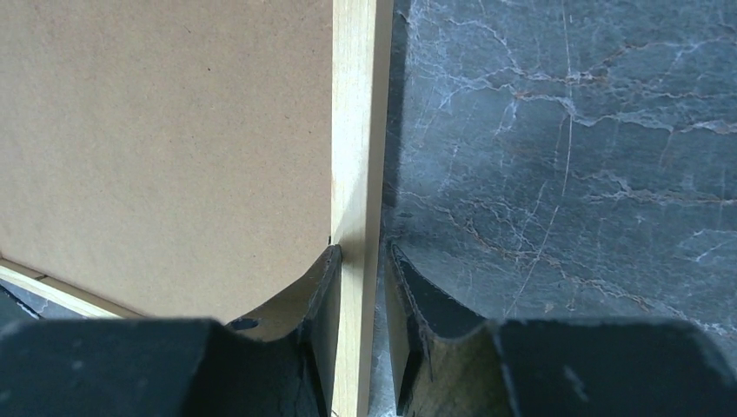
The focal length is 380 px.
Q: Depth difference? pixel (63, 72) vs. pixel (212, 40). (Unit: metres) Number only.
A: 0.043
Q: Who is nearer to the camera, pixel (292, 83) or pixel (302, 266)?
A: pixel (292, 83)
Q: How far away from the viewer does pixel (347, 379) sit in metres? Number only.
A: 0.185
Q: Estimate how far from the lens pixel (287, 257) is. (Unit: metres) Number only.
A: 0.179
